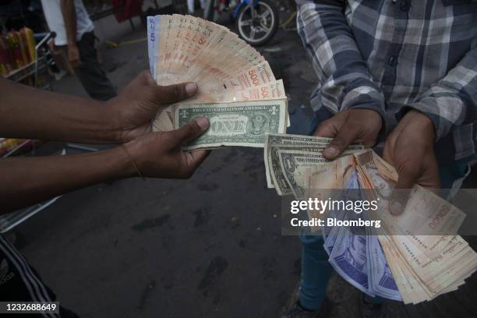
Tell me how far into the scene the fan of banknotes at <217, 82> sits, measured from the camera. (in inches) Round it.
Seen from the camera, the fan of banknotes at <217, 82> lies at a depth of 18 in.
